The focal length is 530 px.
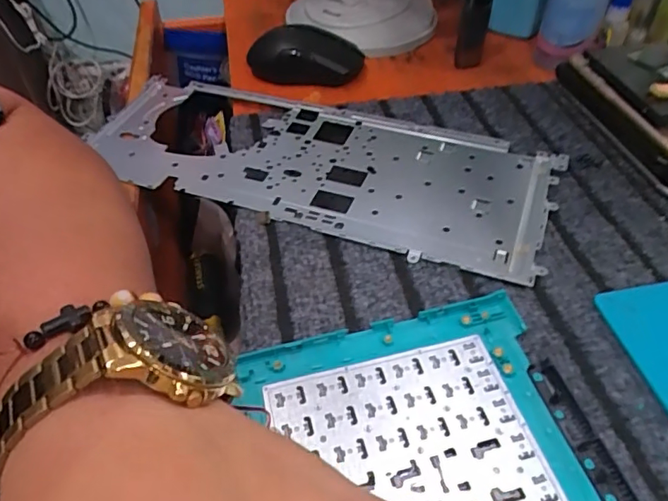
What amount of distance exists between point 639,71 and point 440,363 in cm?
30.4

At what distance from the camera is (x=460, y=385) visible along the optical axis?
24.7 centimetres

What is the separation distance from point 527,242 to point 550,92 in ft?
0.664

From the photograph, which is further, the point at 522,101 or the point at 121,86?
the point at 121,86

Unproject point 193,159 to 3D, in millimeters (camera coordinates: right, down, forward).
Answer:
(-105, -68, 395)

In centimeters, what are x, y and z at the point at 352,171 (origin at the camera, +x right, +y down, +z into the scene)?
(1.3, -5.5, 36.8)

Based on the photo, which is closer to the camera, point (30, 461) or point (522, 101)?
point (30, 461)

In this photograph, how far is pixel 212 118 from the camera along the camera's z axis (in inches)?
25.48

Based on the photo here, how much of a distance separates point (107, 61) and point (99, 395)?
4.654 feet

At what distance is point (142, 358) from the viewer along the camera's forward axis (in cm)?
15.1

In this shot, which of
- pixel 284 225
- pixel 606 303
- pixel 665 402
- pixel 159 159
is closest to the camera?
pixel 665 402

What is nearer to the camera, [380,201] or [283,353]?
[283,353]

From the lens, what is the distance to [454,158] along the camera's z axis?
0.371 metres

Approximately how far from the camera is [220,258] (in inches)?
19.58

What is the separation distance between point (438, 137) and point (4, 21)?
3.575 ft

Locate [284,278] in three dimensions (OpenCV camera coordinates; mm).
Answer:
(-28, 16, 304)

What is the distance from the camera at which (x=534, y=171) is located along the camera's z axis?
0.358 metres

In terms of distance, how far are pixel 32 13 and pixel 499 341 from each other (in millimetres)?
1342

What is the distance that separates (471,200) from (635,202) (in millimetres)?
109

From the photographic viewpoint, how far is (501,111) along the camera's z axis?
433mm

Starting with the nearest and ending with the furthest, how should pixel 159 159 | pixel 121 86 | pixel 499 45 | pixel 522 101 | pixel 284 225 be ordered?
pixel 284 225 < pixel 159 159 < pixel 522 101 < pixel 499 45 < pixel 121 86

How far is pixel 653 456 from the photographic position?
8.97 inches

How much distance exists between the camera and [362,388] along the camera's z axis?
0.808 ft
